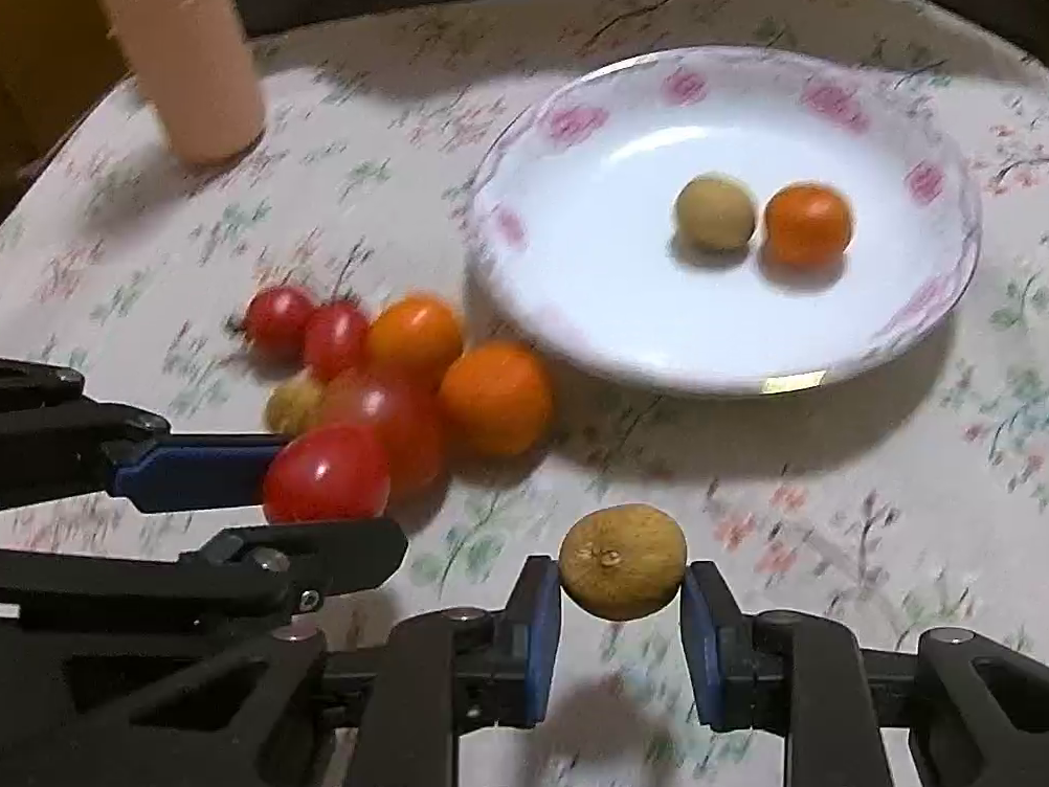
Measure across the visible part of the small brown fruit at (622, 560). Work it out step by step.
Real span ≈ 2.2 cm
Edges: (622, 506), (622, 622)
Apparent span = 622 - 506 = 116 px
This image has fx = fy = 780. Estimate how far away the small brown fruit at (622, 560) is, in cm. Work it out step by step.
Distance from the camera = focal length · real span / apparent span = 780 · 2.2 / 116 = 14.8 cm
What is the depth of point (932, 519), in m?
0.23
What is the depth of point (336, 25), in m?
0.42
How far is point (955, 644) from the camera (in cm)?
8.8
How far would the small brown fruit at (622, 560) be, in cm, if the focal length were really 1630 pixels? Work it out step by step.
Distance from the camera = focal length · real span / apparent span = 1630 · 2.2 / 116 = 30.9 cm
